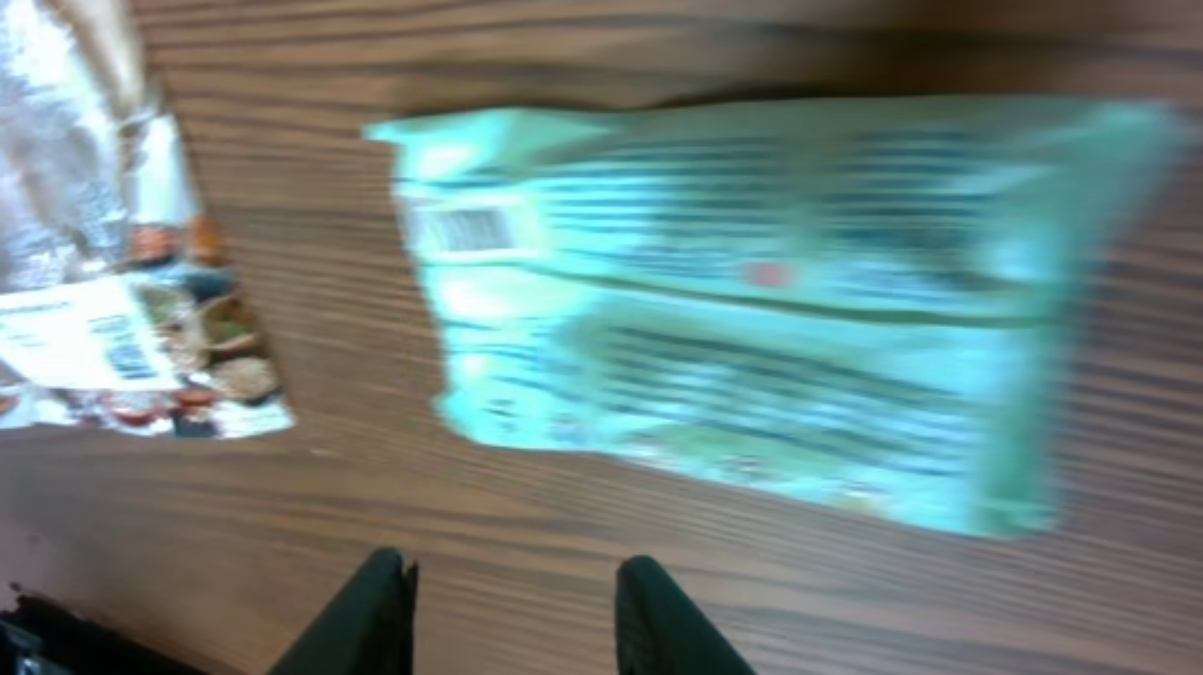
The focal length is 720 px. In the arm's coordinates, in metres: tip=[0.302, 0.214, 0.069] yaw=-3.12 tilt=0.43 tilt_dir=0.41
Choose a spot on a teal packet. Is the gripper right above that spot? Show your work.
Teal packet: pixel (751, 287)
Spot straight below the gripper: (644, 362)
Offset right in the image: about 0.016 m
Offset up in the image: about 0.021 m
Image right, in the arm's axes = (cos(yaw), sin(yaw)) = (cos(-3.12), sin(-3.12)) = (-1.000, -0.022)
Image up, in the arm's axes = (-sin(yaw), cos(yaw)) = (0.022, -1.000)
Move = offset right * image right + offset up * image up = 0.016 * (-1.000, -0.022) + 0.021 * (0.022, -1.000) = (-0.016, -0.021) m
Goal = tip + move = (0.302, 0.214) + (-0.016, -0.021) = (0.286, 0.193) m
Distance to move = sqrt((-0.016)^2 + (-0.021)^2) = 0.026 m
Lined up (within 0.02 m)? 0.026 >= 0.02, so no
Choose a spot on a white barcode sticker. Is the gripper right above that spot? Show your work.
White barcode sticker: pixel (72, 331)
Spot straight below the gripper: (644, 362)
Offset right in the image: about -0.168 m
Offset up in the image: about -0.035 m, ignoring height (the point only appears above the landing spot because of the viewpoint)
Image right, in the arm's axes = (cos(yaw), sin(yaw)) = (cos(-3.12), sin(-3.12)) = (-1.000, -0.022)
Image up, in the arm's axes = (-sin(yaw), cos(yaw)) = (0.022, -1.000)
Move = offset right * image right + offset up * image up = -0.168 * (-1.000, -0.022) + (-0.035) * (0.022, -1.000) = (0.167, 0.039) m
Goal = tip + move = (0.302, 0.214) + (0.167, 0.039) = (0.469, 0.253) m
Distance to move = sqrt(0.167^2 + 0.039^2) = 0.171 m
Lined up (within 0.02 m)? 0.171 >= 0.02, so no
